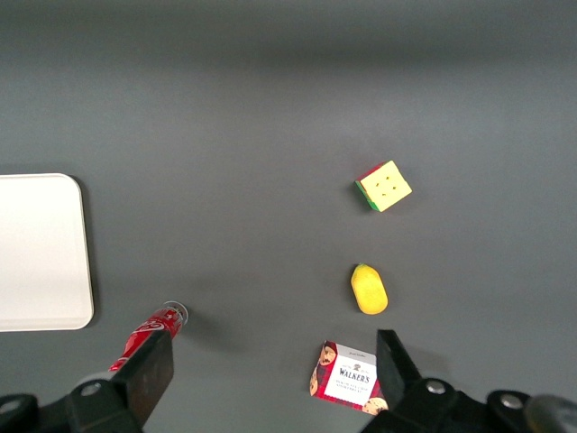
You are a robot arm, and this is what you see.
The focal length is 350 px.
<question>Depth of the surface at (243,321) from the viewer?</question>
<answer>The camera is 60.0 cm from the surface at (243,321).</answer>
<question>Give me the depth of the surface at (351,23).</question>
<answer>54.5 cm from the camera.</answer>
<question>i need the depth for the surface at (59,152)</question>
<answer>Roughly 56.7 cm.</answer>
<question>what depth is the surface at (285,345) at</question>
<answer>Roughly 60.5 cm.</answer>
